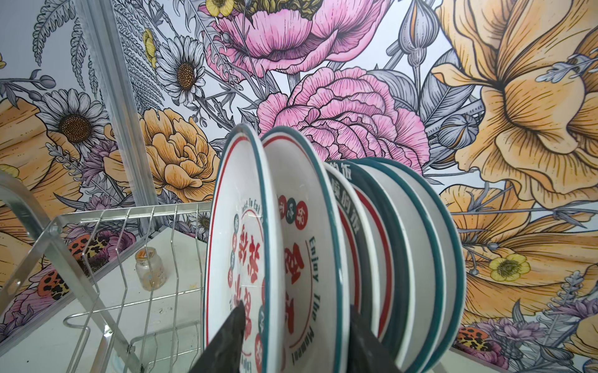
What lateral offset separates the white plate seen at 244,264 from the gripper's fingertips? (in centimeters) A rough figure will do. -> Maybe 4 cm left.
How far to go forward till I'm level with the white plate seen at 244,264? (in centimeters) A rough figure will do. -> 5 cm more.
